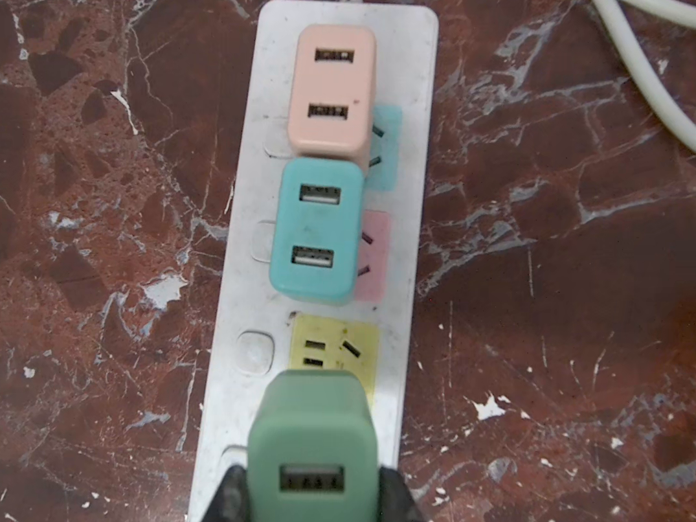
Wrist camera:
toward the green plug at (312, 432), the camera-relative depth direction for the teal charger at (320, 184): closer
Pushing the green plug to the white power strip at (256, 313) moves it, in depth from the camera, farther
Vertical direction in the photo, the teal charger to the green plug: down.
